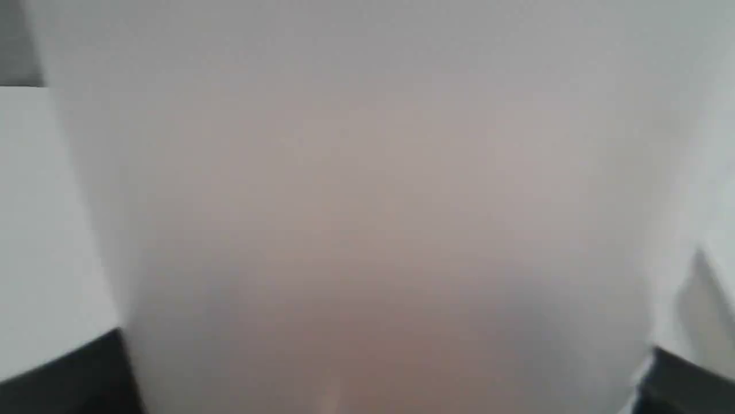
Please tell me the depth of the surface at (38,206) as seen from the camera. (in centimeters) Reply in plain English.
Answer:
From where the picture was taken, the surface at (38,206) is about 27.9 centimeters away.
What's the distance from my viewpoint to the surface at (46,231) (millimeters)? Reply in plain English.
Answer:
From where the picture was taken, the surface at (46,231) is about 259 millimeters away.
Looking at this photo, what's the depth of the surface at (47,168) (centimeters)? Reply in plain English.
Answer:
Looking through the camera, the surface at (47,168) is about 31.9 centimeters away.
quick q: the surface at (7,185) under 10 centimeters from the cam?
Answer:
no
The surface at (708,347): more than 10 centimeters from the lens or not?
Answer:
yes
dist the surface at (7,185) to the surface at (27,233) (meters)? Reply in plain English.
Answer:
The estimated distance from the surface at (27,233) to the surface at (7,185) is 0.063 meters.
